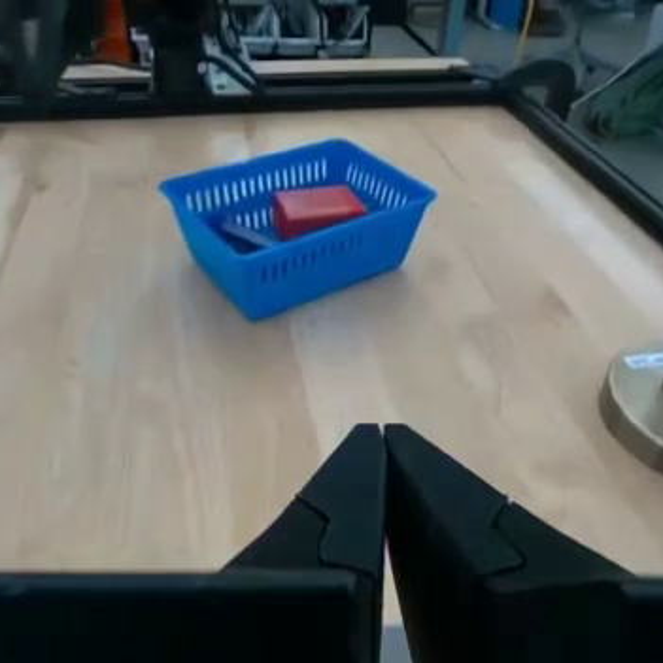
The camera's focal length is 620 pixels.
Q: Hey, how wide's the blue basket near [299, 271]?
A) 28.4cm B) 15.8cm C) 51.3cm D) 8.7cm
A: B
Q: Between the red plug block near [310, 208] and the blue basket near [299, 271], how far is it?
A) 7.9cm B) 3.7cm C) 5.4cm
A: C
